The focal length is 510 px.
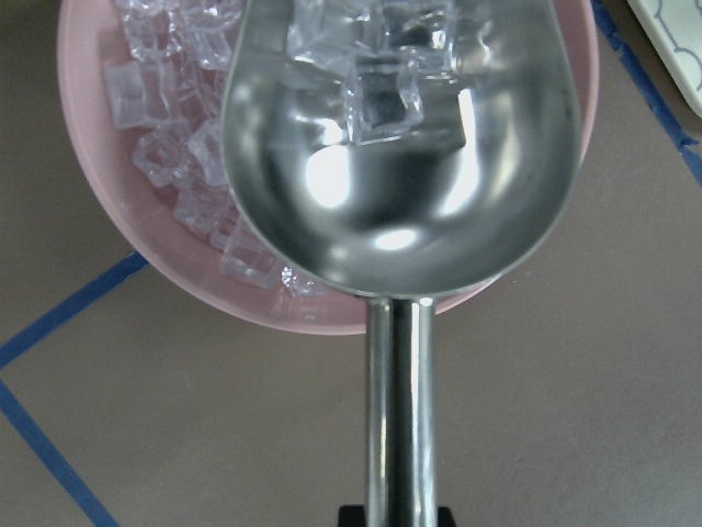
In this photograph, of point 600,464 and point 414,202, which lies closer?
point 414,202

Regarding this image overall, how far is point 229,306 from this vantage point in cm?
18.6

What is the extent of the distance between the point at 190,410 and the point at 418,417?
195 mm

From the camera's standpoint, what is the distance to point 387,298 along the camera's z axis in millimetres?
127

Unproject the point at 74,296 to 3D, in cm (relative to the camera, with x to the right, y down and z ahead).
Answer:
(-14.9, 1.9, 27.2)

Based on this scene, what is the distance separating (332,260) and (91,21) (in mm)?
138

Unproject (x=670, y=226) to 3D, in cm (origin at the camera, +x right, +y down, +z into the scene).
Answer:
(19.2, -2.1, 30.6)

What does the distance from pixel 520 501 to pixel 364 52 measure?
26.9 centimetres

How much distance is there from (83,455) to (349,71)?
248 mm

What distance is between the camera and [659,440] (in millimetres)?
309

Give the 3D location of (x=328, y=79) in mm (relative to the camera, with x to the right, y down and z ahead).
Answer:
(-8, -58, 162)

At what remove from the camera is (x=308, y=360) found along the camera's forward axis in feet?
0.937

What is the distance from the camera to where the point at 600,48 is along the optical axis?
29.8 centimetres

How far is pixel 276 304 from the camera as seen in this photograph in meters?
0.206

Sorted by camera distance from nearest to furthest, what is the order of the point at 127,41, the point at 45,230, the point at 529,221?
1. the point at 529,221
2. the point at 127,41
3. the point at 45,230

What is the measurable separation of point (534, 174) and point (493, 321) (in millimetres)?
157

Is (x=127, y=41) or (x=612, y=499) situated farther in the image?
(x=612, y=499)

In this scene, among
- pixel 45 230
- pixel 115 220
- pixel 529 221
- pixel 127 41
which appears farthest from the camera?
pixel 45 230

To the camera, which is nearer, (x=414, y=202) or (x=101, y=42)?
(x=414, y=202)

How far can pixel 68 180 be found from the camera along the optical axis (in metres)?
0.269

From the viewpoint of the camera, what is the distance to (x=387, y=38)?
162 millimetres

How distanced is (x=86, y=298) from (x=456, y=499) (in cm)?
23.8

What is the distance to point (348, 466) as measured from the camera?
0.950ft
